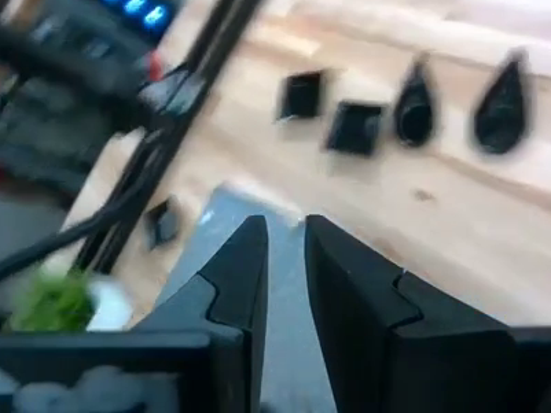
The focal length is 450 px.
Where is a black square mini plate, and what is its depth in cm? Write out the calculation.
Position in the image: (353, 136)
Opposite edges: (349, 152), (359, 101)
Size in the image = √((359 - 349)² + (152 - 101)²) = 52 px
Actual size ≈ 6.0 cm
Depth = focal length · actual size / size in the image = 450 · 6.0 / 52 = 51.9 cm
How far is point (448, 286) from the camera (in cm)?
40.1
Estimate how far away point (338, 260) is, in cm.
8.1
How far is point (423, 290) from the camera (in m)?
0.070
